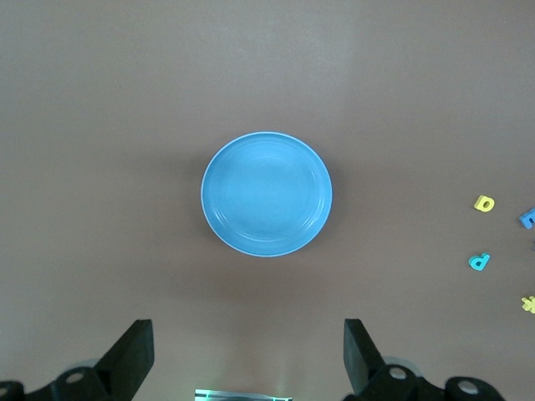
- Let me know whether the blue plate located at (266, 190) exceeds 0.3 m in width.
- no
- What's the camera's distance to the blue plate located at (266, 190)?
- 0.505 m
